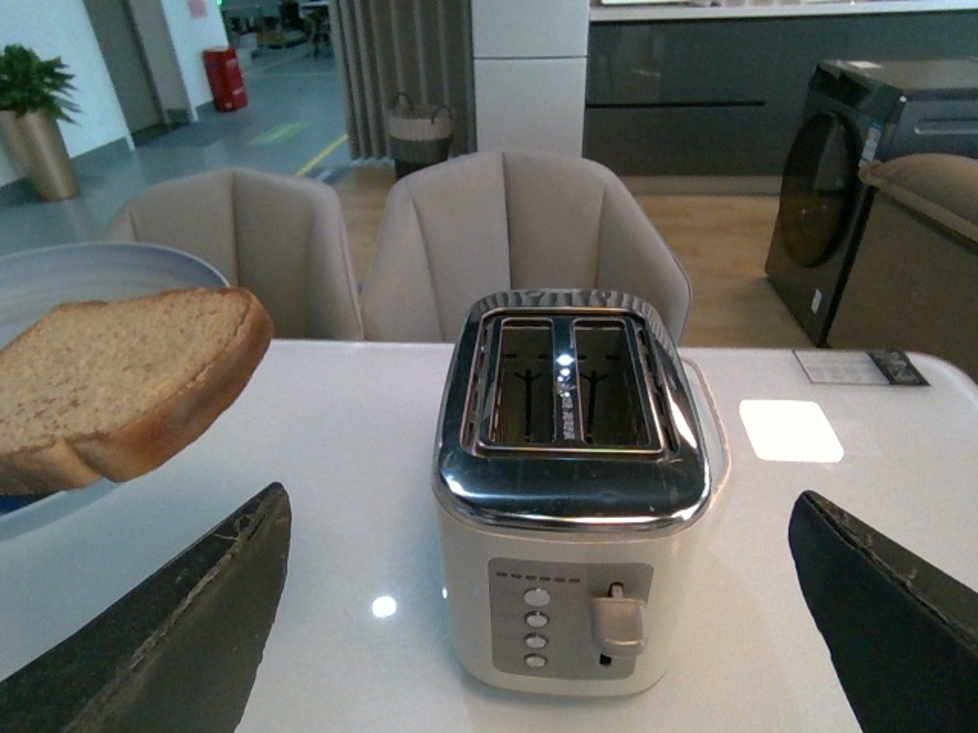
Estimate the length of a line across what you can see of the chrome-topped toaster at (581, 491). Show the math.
True size ≈ 14.5 cm
Edge pixels: (432, 479), (712, 503)
Size in pixels = √((712 − 432)² + (503 − 479)²) = 281 px
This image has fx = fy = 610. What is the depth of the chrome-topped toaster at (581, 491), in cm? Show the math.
Depth = focal length × true size ÷ size in pixels = 610 × 14.5 ÷ 281 = 31.5 cm
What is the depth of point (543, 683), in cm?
38.1
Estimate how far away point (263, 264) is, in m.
0.921
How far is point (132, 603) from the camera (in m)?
0.071
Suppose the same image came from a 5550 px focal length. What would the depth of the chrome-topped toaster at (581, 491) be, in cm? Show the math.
Depth = focal length × true size ÷ size in pixels = 5550 × 14.5 ÷ 281 = 286.4 cm
